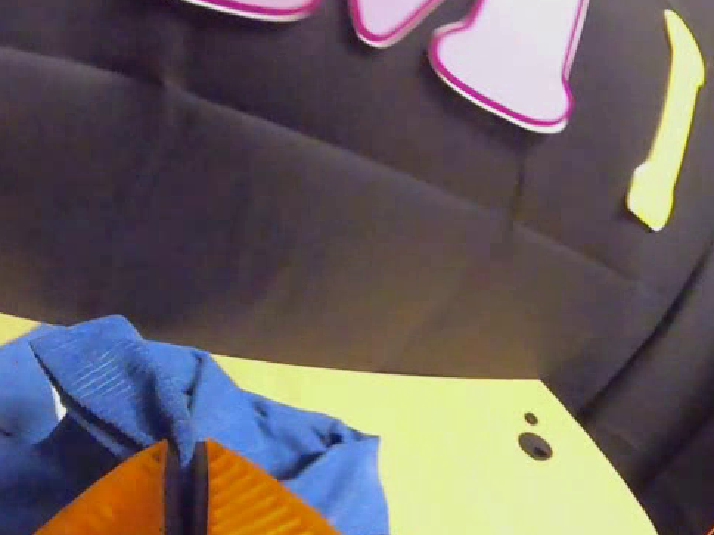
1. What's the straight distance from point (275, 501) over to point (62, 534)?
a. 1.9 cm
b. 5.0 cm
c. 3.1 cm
b. 5.0 cm
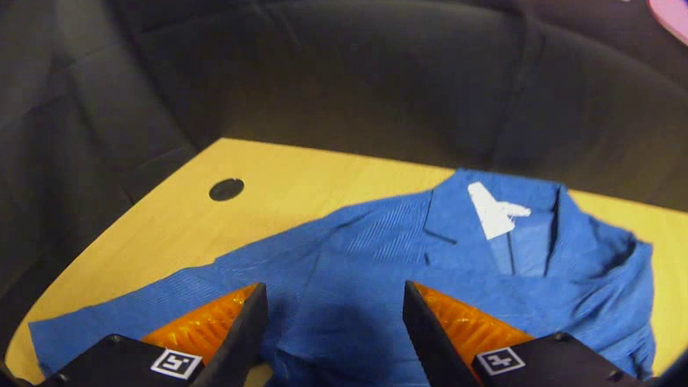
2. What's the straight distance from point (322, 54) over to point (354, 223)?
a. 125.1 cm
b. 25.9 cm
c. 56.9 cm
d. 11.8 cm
b. 25.9 cm
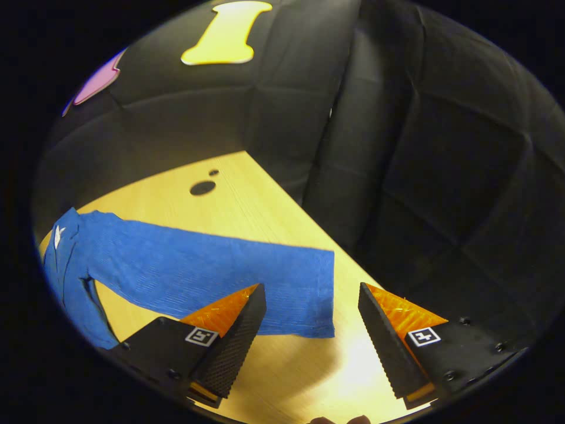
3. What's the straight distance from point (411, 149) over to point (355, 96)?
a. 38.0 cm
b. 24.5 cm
b. 24.5 cm
